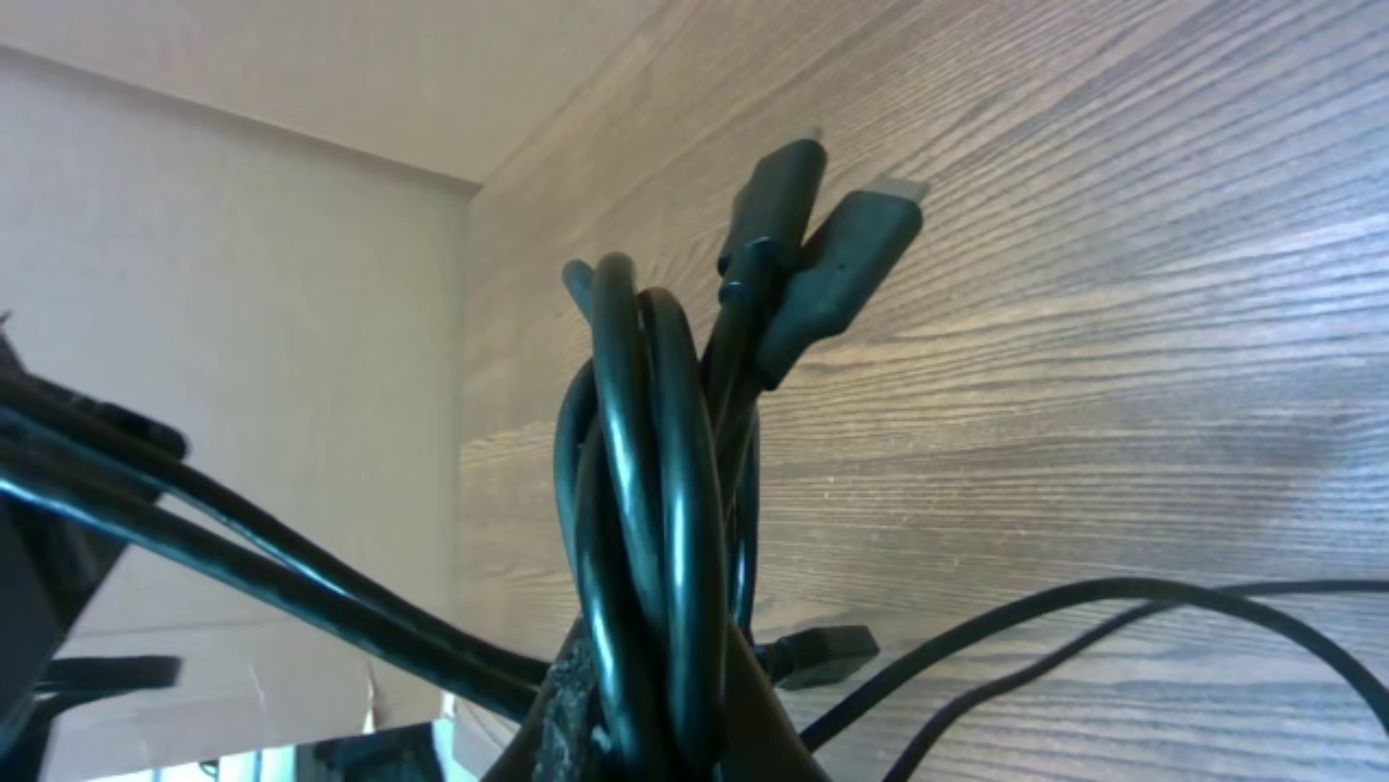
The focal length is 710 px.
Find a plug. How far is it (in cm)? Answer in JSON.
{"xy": [851, 253], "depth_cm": 10.2}
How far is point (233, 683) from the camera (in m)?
0.822
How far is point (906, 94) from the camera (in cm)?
42.3
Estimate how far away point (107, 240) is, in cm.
82.0
